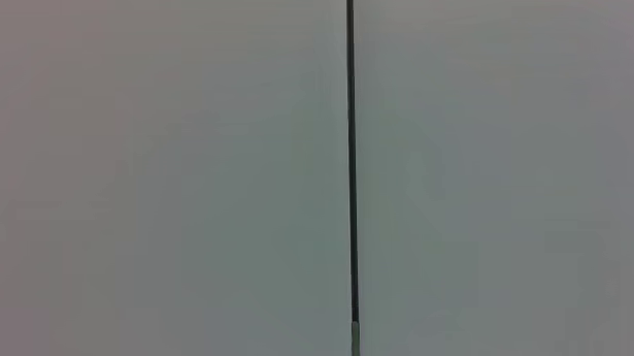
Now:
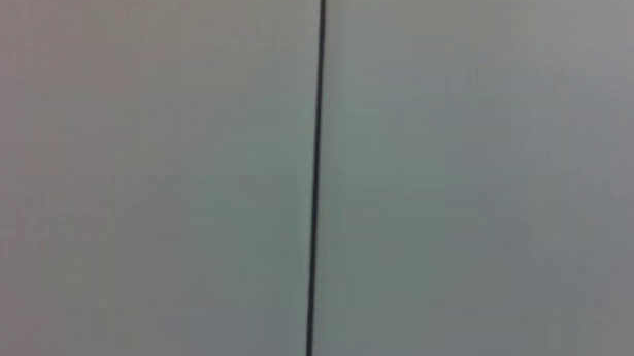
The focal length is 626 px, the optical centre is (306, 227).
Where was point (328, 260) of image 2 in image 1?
[367, 125]
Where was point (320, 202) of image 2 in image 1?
[353, 60]
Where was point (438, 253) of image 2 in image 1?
[495, 104]
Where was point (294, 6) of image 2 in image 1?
out of view
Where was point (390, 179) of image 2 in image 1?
[433, 23]
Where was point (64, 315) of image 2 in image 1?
[96, 205]
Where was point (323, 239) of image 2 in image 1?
[359, 102]
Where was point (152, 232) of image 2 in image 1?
[173, 112]
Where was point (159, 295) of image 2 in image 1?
[188, 178]
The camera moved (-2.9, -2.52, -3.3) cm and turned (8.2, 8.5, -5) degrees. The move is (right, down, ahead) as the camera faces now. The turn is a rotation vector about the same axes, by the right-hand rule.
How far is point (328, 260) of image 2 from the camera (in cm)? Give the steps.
Match in image 1: (367, 125)
Lens distortion: small
Without the rotation = (367, 125) rotated by (-8.2, -8.5, 5) degrees = (278, 217)
Shift in x = 278 - 328 = -50 px
Pixels from centre = 278 - 306 = -28 px
Depth = (focal length × move right - pixels from centre × move ahead) / shift = (626 × (-2.9) - (-28) × (-3.3)) / (-50) = (-1815.4 - 92.4) / (-50) = -1907.8 / (-50) = 38.2 cm
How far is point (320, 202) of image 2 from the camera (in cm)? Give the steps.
Match in image 1: (353, 60)
Lens distortion: small
Without the rotation = (353, 60) rotated by (-8.2, -8.5, 5) degrees = (270, 154)
Shift in x = 270 - 320 = -50 px
Pixels from centre = 270 - 306 = -36 px
Depth = (focal length × move right - pixels from centre × move ahead) / shift = (626 × (-2.9) - (-36) × (-3.3)) / (-50) = (-1815.4 - 118.8) / (-50) = -1934.2 / (-50) = 38.7 cm
